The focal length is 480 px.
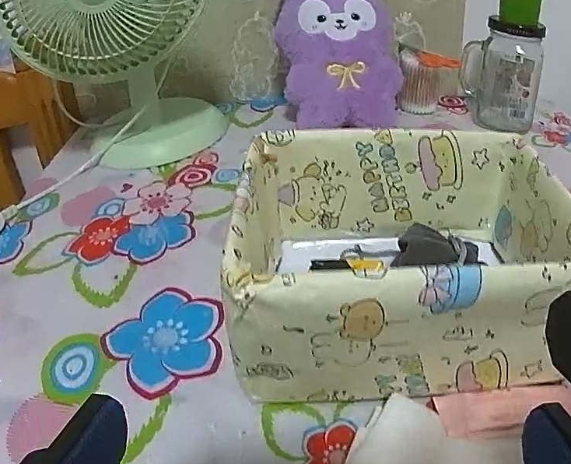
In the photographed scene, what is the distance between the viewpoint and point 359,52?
1.681ft

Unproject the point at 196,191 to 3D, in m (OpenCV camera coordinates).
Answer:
(-0.087, -0.039, 0.462)

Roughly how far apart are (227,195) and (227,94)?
263 millimetres

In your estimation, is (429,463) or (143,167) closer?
(429,463)

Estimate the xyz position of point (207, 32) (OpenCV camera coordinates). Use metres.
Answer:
(-0.109, -0.272, 0.607)

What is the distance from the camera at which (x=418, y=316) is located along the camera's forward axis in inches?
7.99

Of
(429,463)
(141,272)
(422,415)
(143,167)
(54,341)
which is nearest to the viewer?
(429,463)

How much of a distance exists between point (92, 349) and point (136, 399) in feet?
0.186

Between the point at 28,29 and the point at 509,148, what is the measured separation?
1.425 feet

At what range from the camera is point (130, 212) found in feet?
1.451

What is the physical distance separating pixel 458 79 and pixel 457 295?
1.502ft

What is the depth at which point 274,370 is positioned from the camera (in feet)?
0.760

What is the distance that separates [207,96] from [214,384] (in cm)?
48.5

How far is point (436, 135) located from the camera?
31.8 cm

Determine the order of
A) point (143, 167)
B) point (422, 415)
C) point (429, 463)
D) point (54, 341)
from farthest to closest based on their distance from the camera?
point (143, 167), point (54, 341), point (422, 415), point (429, 463)

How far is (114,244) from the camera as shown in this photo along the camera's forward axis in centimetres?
40.1

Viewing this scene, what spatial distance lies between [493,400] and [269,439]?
0.126 metres

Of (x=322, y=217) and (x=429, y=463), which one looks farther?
(x=322, y=217)

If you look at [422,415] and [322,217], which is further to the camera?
[322,217]

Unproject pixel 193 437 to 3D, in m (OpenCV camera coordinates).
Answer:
(-0.053, 0.113, 0.247)

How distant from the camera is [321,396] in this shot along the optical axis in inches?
9.80

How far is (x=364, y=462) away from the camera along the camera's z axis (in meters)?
0.201

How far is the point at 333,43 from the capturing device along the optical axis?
1.678 ft
